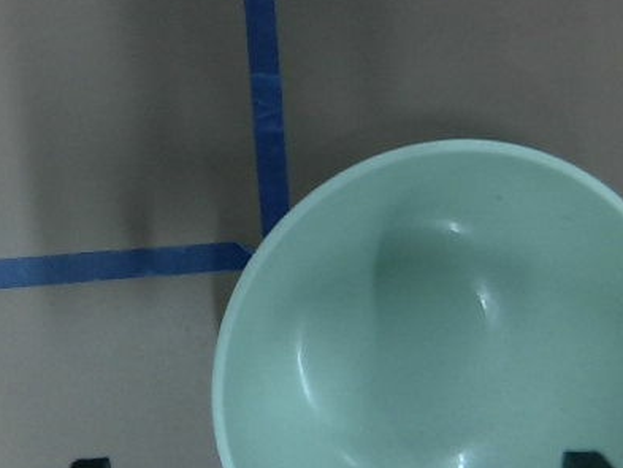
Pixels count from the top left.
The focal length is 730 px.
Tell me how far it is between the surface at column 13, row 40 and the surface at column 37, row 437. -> It comes to 0.131 m.
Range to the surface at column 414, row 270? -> It's about 0.246 m away.
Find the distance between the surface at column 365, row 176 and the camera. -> Its depth is about 0.193 m.
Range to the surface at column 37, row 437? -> Roughly 0.245 m.
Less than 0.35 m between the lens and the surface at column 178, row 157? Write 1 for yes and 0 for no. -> 1
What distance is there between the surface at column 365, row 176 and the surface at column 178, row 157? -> That's roughly 0.074 m.
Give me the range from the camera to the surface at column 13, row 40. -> 0.227 m or so.
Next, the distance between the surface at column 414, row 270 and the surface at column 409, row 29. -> approx 0.080 m
